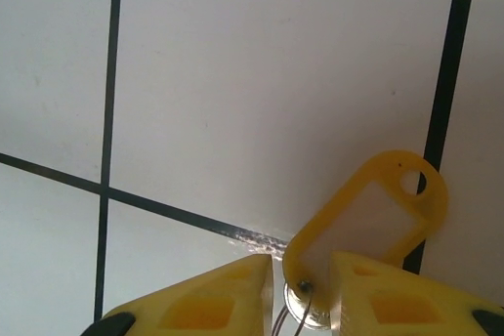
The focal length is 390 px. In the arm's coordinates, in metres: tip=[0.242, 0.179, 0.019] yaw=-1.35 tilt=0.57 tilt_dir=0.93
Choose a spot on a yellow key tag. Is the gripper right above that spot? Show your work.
Yellow key tag: pixel (360, 222)
Spot straight below the gripper: (312, 261)
Gap right in the image ≈ 0.013 m
Gap up in the image ≈ 0.011 m
Image right, in the arm's axes = (cos(yaw), sin(yaw)) = (cos(-1.35), sin(-1.35)) = (0.219, -0.976)
Image up, in the arm's axes = (-sin(yaw), cos(yaw)) = (0.976, 0.219)
Move = gap right · image right + gap up · image up = 0.013 · (0.219, -0.976) + 0.011 · (0.976, 0.219) = (0.014, -0.010) m
Goal = tip + move = (0.242, 0.179) + (0.014, -0.010) = (0.256, 0.169) m
Length of the move = √(0.014² + (-0.010)²) = 0.017 m
Lined up (within 0.02 m)? 0.017 < 0.02, so yes
